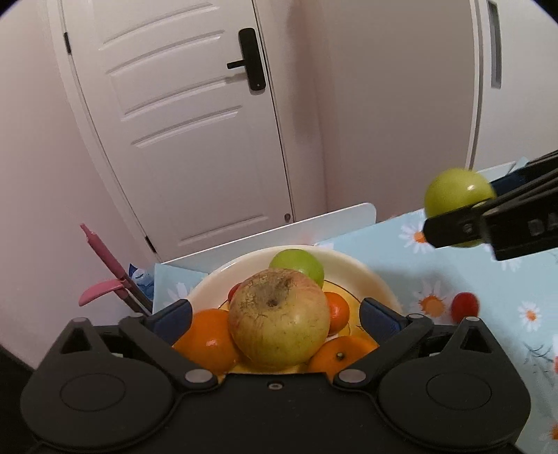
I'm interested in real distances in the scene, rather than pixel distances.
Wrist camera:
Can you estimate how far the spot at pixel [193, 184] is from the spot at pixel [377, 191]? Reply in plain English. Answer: The distance separating the spot at pixel [377, 191] and the spot at pixel [193, 184] is roughly 77.7cm.
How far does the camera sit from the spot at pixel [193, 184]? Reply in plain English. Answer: The spot at pixel [193, 184] appears at a camera distance of 111.4cm.
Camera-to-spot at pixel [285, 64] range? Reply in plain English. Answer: The image puts the spot at pixel [285, 64] at a depth of 88.3cm.
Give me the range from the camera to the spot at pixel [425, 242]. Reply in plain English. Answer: The spot at pixel [425, 242] lies at roughly 28.3cm from the camera.
